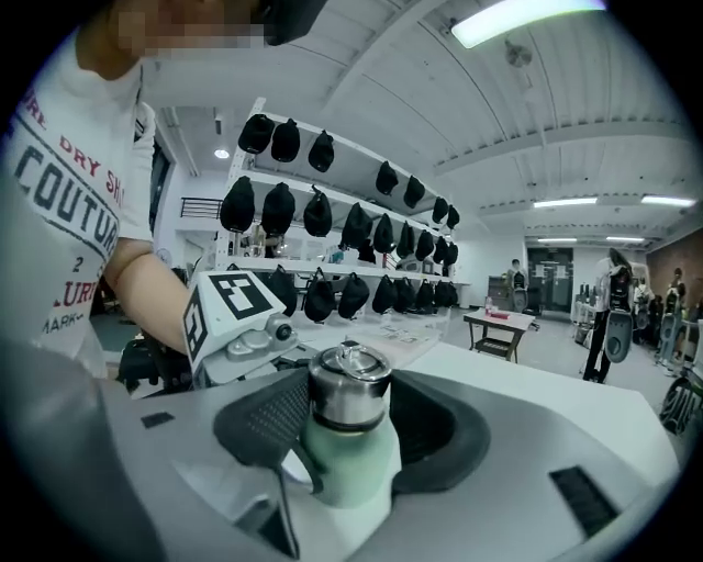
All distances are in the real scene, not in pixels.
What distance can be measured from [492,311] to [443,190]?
2.624 m

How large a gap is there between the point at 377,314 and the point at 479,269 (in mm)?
4472

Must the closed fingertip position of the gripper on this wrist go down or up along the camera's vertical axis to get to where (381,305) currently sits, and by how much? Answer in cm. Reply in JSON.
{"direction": "down", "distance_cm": 6.3}

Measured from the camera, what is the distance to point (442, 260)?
1455 mm

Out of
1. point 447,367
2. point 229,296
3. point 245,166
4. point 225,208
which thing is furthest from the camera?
point 245,166

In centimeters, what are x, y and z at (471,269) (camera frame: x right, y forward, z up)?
(350.5, 423.9, 53.1)

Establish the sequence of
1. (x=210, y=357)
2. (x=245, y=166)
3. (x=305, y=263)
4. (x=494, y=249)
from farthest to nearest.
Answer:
(x=494, y=249)
(x=245, y=166)
(x=305, y=263)
(x=210, y=357)

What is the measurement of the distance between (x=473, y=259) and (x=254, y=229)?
5.350 meters

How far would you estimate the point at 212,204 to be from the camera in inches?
186.72

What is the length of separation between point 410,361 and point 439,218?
1523 mm

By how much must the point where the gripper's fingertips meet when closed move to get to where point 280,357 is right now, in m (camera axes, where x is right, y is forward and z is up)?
(-0.063, 0.043, -0.016)

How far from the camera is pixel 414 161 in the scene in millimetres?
2160

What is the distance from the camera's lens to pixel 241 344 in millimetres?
118

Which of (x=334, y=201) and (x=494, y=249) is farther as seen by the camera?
(x=494, y=249)

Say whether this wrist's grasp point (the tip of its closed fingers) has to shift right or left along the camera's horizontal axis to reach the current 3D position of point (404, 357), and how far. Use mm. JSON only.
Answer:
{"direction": "right", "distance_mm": 121}

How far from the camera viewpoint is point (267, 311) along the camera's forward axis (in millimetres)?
150

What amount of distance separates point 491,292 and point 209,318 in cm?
542.9

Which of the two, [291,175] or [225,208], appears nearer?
[225,208]

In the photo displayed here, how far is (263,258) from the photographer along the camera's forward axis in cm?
71.5

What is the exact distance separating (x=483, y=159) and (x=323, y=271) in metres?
2.626

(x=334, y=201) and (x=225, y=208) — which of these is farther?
(x=334, y=201)

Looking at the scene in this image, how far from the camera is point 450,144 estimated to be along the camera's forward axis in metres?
1.656

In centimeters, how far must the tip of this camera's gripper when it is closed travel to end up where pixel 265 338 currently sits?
7.6

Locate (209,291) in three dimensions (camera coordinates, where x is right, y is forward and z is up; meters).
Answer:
(-0.116, 0.111, -0.003)

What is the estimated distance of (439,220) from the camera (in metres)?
1.419

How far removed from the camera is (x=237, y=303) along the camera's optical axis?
12.7 centimetres

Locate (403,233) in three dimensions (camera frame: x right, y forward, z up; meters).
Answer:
(0.378, 1.151, 0.397)
